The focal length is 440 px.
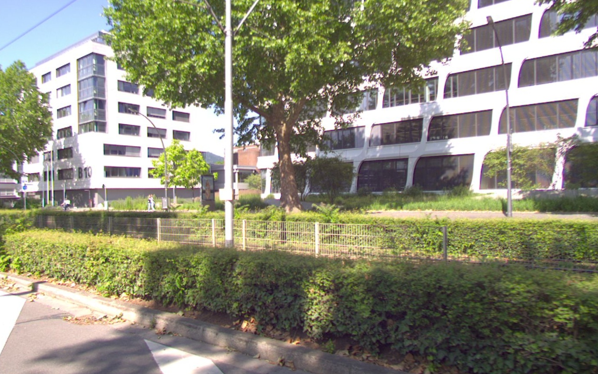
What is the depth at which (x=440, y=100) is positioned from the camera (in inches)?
1601

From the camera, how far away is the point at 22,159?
57323 mm

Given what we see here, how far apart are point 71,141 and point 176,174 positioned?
30629mm

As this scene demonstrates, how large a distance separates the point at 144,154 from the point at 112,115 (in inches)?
306

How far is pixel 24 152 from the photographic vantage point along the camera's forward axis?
2154 inches

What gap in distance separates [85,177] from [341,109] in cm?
4807

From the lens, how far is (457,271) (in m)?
7.87

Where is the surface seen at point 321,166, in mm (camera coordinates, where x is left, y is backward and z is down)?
(-1647, -32693, -1440)

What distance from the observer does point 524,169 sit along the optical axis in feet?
96.9

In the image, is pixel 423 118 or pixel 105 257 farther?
pixel 423 118

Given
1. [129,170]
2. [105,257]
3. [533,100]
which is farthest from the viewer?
[129,170]

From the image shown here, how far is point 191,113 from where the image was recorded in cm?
7734

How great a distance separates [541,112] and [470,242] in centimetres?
3097

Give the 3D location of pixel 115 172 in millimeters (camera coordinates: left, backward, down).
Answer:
(28286, -64920, -2269)

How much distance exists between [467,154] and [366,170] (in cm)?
1014

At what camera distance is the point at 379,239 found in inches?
456

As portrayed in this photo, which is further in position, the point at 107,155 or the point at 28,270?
the point at 107,155

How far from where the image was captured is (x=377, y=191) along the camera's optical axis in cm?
4435

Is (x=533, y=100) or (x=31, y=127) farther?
(x=31, y=127)

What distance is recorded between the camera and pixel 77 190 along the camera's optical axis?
64.7 metres

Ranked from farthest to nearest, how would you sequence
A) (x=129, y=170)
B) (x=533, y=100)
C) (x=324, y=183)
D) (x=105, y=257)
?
(x=129, y=170)
(x=533, y=100)
(x=324, y=183)
(x=105, y=257)

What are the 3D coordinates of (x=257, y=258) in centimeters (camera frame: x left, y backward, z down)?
(108, -1105, 178)

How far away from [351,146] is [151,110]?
3929 cm
